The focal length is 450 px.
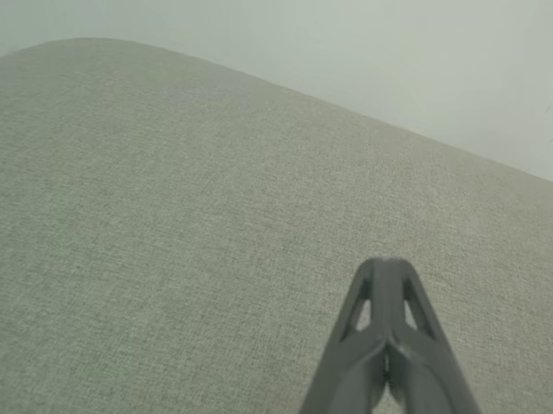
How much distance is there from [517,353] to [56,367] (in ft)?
0.718

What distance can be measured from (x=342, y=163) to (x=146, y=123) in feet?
0.465

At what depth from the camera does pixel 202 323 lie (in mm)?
211

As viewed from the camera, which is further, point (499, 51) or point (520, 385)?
point (499, 51)

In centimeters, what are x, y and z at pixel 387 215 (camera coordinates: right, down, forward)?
(7.4, 0.5, 29.4)

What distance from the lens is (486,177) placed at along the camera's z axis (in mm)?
393

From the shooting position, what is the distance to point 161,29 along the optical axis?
0.662 meters

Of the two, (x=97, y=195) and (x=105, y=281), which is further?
(x=97, y=195)

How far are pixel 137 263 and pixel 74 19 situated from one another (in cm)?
57.0

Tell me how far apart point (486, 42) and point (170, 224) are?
0.498 m

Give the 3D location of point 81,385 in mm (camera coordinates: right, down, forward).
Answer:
(-76, 70, 182)

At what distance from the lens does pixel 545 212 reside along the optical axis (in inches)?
13.88

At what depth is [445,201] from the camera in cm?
32.7

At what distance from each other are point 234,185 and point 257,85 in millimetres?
193

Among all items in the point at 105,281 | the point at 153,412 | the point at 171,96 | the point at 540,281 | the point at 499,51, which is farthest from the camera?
the point at 499,51

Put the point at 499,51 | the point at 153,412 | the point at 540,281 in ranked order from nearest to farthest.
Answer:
1. the point at 153,412
2. the point at 540,281
3. the point at 499,51

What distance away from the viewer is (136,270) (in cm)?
23.0

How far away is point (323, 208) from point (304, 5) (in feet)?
1.322

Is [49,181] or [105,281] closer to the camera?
[105,281]

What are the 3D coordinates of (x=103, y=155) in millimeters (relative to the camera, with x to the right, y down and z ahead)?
(-104, -31, 303)

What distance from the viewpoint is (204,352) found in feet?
0.653

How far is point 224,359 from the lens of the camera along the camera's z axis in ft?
0.649

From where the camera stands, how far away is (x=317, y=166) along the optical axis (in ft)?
1.087
